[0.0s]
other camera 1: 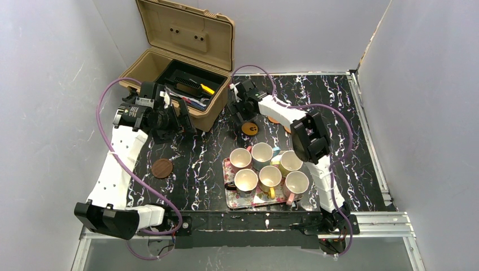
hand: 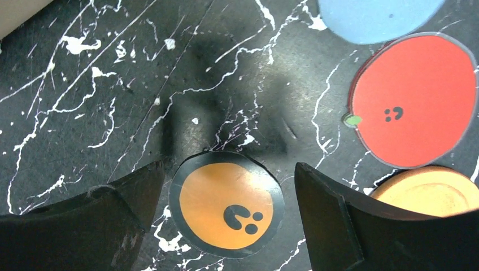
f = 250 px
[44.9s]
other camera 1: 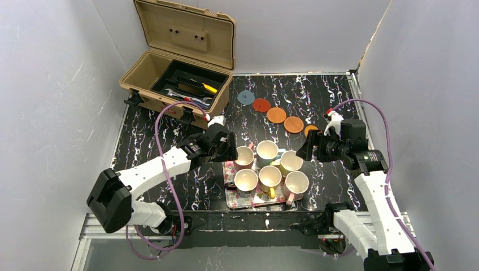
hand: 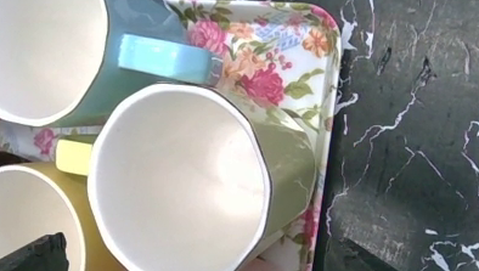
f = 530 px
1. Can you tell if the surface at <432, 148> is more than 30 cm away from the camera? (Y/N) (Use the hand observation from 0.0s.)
N
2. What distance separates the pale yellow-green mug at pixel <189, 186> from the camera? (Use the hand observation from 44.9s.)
roughly 24.1 cm
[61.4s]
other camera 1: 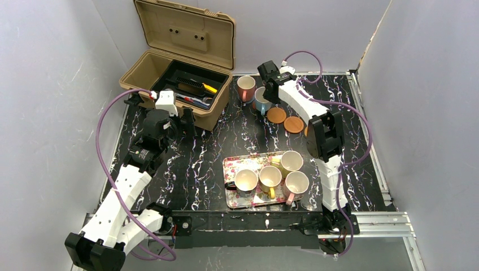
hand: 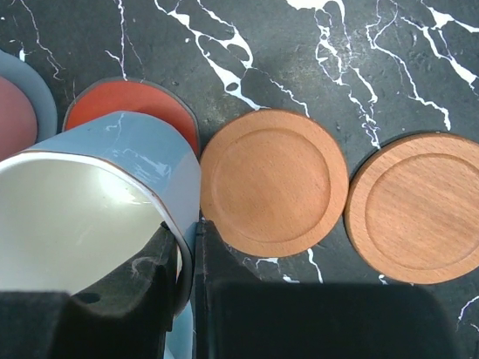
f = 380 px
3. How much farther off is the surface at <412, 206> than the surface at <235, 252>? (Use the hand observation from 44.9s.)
roughly 6.7 cm
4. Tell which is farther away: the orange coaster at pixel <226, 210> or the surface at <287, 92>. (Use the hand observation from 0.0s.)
the orange coaster at pixel <226, 210>
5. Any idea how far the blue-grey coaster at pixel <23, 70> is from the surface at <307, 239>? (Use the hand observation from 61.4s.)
roughly 20.5 cm
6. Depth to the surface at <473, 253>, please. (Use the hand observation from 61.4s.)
roughly 22.9 cm
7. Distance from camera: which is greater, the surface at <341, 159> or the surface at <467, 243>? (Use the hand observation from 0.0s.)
the surface at <341, 159>
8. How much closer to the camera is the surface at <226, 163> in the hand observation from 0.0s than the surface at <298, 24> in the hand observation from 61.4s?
4.6 cm
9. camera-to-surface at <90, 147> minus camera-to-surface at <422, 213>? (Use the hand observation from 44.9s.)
roughly -4.7 cm
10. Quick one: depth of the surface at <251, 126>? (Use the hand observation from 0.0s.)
roughly 16.1 cm
